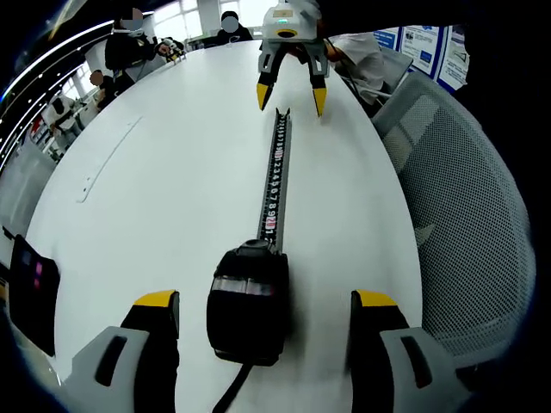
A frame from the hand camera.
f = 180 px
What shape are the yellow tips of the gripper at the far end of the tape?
They are pointed and taper downward like narrow wedges.
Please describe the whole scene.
A black tape measure lies on a big white table with its marked strip pulled out toward another gripper with yellow tips. Two more yellow-tipped fingers show at the bottom of the view, and there is a grey mesh chair on the right. A few people are in the background near some bright windows.
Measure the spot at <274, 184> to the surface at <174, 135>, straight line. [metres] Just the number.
0.244
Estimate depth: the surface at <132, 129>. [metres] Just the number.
0.355
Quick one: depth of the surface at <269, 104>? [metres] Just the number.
0.339
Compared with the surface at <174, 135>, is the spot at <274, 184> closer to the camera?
yes
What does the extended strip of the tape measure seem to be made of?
Thin metal
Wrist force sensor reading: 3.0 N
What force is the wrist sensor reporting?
3.0 N
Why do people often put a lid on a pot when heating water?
A lid keeps the heat in, so the water boils sooner.
